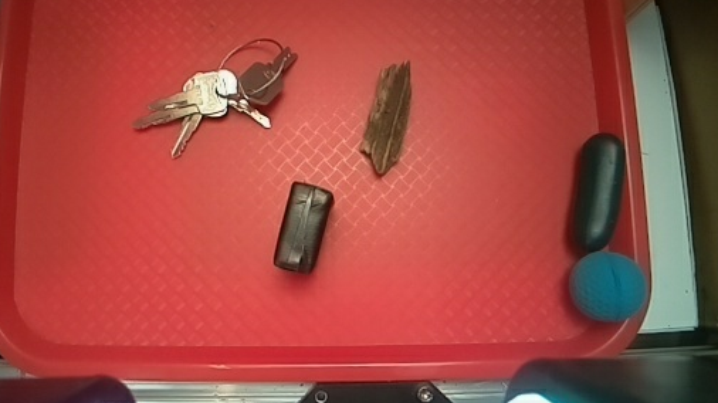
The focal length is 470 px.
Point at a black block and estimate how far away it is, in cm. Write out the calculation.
Position in the image: (302, 224)
Edge pixels: (291, 270), (314, 186)
Apparent span = √((314 - 291)² + (270 - 186)²) = 87 px
Real span ≈ 5.0 cm
Distance = focal length × real span / apparent span = 470 × 5.0 / 87 = 27.0 cm
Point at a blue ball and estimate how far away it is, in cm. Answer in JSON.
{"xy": [608, 285], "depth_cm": 26.3}
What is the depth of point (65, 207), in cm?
30.6
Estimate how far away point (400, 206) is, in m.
0.302
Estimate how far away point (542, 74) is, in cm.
30.5
